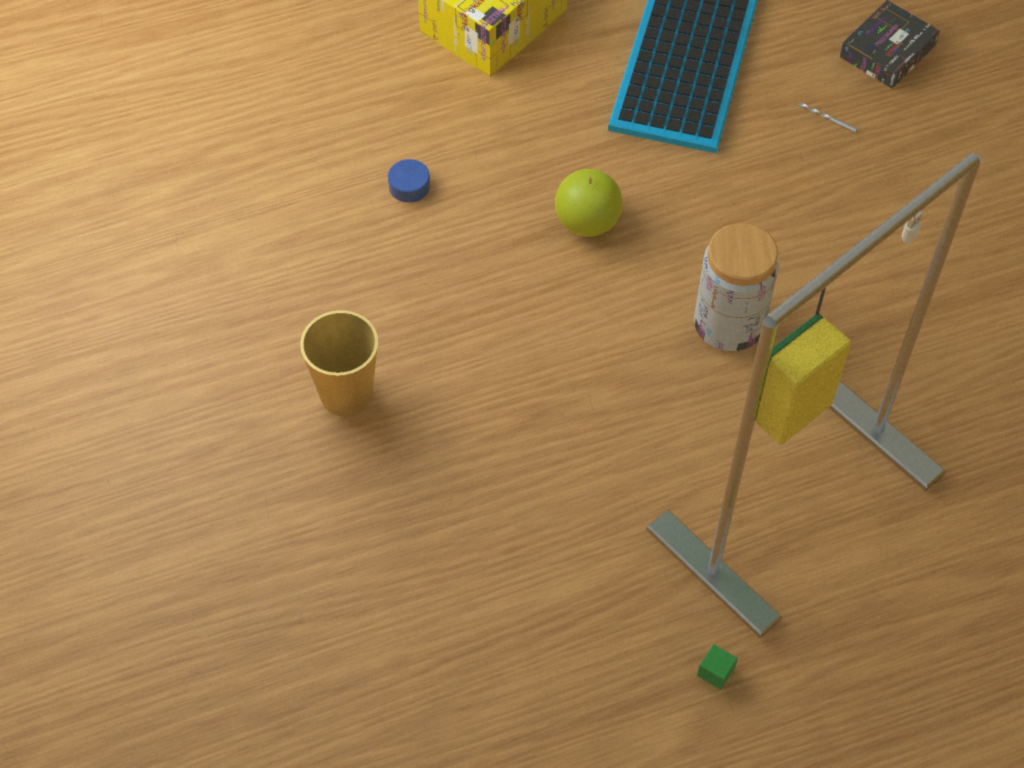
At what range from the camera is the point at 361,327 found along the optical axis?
1.816 metres

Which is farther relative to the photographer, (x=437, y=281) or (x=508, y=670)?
(x=437, y=281)

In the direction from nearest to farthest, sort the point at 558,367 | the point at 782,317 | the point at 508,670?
the point at 782,317
the point at 508,670
the point at 558,367

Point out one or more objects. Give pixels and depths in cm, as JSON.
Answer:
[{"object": "jar", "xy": [736, 286], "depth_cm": 180.4}, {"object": "cube", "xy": [717, 666], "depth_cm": 168.3}]

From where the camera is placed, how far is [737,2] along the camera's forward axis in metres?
2.153

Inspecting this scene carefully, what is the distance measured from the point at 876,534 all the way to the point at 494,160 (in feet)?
2.037

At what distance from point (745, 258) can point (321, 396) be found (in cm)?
46.0

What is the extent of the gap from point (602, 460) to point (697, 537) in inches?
5.23

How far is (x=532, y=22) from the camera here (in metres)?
2.114

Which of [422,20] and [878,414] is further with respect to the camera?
[422,20]

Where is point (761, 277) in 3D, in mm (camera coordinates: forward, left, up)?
(1794, -254, 108)

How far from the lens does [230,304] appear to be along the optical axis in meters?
1.935

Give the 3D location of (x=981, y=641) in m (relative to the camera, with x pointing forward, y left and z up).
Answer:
(1.727, -0.459, -0.252)

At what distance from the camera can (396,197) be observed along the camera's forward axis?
2.008 m

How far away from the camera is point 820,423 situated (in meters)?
1.858

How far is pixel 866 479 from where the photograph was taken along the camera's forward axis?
182.2 centimetres

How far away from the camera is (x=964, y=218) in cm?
200.2

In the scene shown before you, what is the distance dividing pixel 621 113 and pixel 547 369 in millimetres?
355
